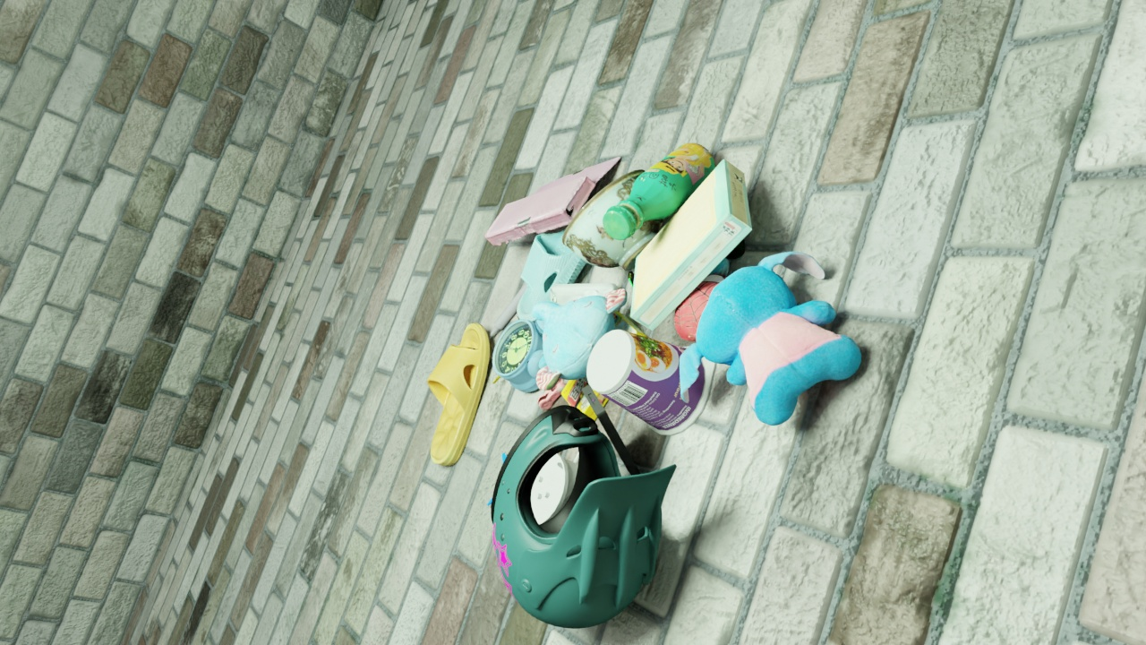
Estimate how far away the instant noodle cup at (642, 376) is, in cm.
103.8
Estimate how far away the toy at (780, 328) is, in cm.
92.4
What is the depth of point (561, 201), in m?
1.398
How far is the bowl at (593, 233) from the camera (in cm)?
119.5
